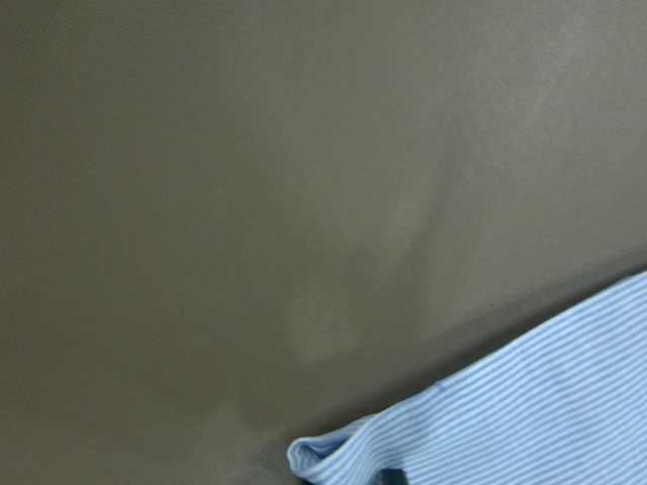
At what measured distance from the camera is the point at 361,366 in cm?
15.7

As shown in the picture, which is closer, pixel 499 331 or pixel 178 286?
pixel 178 286

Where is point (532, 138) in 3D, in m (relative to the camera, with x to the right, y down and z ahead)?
(0.072, -0.037, 0.163)

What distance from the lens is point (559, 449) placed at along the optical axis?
0.162 metres

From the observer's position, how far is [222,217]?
5.73 inches

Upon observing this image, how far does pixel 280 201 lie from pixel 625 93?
0.130 m

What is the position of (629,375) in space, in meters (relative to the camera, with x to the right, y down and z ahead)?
(0.107, 0.045, 0.163)

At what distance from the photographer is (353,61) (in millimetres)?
150

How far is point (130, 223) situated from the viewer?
141mm

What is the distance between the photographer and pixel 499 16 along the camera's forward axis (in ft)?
0.518

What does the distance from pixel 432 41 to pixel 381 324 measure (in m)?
0.095

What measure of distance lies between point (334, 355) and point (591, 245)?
0.101m

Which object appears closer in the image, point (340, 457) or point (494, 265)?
point (340, 457)

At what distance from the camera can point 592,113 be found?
166mm

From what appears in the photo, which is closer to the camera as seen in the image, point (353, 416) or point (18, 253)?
point (18, 253)

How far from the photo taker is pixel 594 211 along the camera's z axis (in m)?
0.169

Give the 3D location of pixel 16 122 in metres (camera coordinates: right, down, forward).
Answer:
(-0.087, -0.035, 0.133)

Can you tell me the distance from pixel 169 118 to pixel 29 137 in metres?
0.039

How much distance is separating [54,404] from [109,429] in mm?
18

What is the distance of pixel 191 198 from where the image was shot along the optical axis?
14.4 cm

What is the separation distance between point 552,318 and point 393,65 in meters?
0.100
